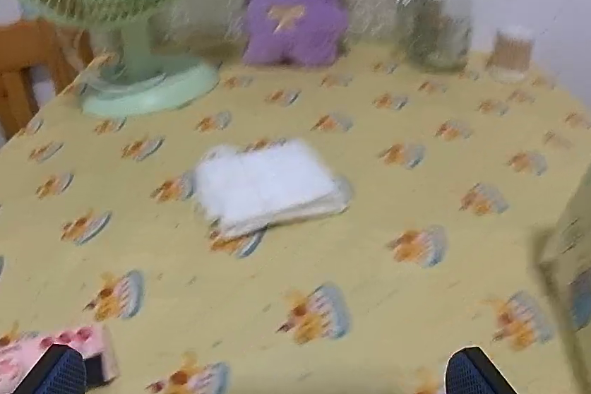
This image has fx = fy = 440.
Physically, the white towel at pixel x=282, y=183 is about 93 millimetres in length.
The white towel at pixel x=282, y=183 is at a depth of 292 millimetres.
